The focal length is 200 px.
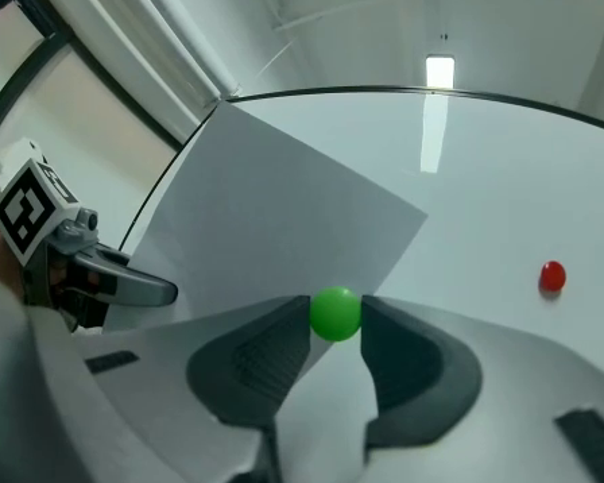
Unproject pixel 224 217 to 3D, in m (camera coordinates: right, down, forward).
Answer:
(-0.066, -0.018, 0.172)

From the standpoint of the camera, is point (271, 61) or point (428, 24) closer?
point (428, 24)

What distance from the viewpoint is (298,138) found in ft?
1.099

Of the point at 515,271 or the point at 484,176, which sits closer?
the point at 515,271

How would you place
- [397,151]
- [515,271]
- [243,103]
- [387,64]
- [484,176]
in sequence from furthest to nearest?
[387,64]
[243,103]
[397,151]
[484,176]
[515,271]

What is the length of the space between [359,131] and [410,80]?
7.313 ft

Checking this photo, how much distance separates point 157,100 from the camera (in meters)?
1.129

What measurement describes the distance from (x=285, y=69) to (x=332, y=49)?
22.57 inches

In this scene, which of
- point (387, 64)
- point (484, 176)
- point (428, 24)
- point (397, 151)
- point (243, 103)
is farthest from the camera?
point (387, 64)

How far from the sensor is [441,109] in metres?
0.222

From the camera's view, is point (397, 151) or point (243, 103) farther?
point (243, 103)

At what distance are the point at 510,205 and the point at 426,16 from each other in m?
2.142

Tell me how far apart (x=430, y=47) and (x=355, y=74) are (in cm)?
89.7

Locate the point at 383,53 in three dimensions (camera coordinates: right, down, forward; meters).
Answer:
(0.770, -1.868, 1.382)

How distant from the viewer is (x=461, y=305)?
0.529 feet

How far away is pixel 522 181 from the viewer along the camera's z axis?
0.149m

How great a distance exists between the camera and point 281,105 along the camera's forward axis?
403 millimetres

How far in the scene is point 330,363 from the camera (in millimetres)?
203

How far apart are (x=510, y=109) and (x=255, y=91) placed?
2074mm

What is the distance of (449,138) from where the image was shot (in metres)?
0.206

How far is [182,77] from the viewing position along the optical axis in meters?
0.983

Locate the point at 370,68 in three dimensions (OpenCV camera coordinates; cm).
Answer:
(68.9, -185.4, 160.8)

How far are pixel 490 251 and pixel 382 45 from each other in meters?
2.301
